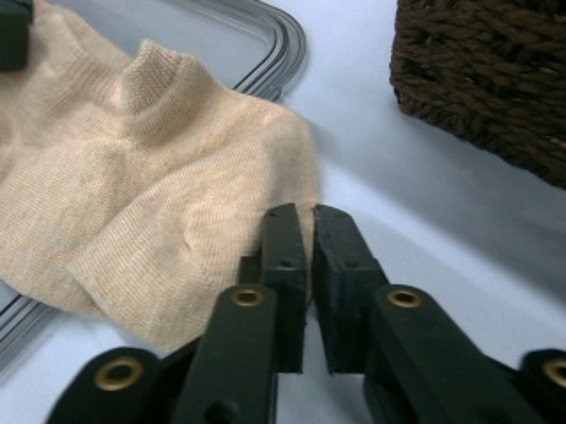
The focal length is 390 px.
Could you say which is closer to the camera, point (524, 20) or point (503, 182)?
point (524, 20)

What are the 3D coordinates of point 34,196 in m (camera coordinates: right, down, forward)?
(-0.061, -0.004, 0.092)

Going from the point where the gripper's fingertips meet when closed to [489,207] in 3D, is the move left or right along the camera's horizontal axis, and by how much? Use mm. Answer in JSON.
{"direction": "right", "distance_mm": 55}

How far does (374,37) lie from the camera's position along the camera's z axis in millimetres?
155

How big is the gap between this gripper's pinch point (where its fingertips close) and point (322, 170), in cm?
2.6

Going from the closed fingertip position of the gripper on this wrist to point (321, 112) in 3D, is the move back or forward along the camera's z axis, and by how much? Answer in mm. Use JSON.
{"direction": "forward", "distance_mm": 27}

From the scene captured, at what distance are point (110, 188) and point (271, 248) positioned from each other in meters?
0.046

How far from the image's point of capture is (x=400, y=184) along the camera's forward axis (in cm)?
12.2

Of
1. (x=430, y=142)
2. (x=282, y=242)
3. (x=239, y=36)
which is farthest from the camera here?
(x=239, y=36)

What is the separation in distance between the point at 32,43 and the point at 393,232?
0.376 feet

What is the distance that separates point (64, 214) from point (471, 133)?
0.118 m

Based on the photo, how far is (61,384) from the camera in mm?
103

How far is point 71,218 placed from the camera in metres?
0.090

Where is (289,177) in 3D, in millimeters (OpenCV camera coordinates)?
(1, -9, 99)

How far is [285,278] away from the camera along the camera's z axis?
70 millimetres

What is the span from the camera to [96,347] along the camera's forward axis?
10.2 centimetres

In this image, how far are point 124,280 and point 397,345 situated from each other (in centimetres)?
5.5

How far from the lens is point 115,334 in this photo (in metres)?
0.100

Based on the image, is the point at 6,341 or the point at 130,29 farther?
the point at 130,29

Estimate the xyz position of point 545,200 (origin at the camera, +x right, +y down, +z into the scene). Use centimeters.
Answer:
(7.6, -0.3, 11.3)

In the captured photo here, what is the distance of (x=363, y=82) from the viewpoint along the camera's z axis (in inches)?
5.67

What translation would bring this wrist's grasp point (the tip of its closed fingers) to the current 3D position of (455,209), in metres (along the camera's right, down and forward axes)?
(0.046, -0.007, 0.003)

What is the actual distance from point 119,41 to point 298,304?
16.1cm

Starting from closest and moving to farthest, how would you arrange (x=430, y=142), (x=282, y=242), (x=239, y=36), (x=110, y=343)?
(x=282, y=242) → (x=110, y=343) → (x=430, y=142) → (x=239, y=36)

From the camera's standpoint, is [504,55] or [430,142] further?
[430,142]

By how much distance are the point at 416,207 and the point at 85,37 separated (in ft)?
0.363

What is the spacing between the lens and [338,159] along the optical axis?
12.9cm
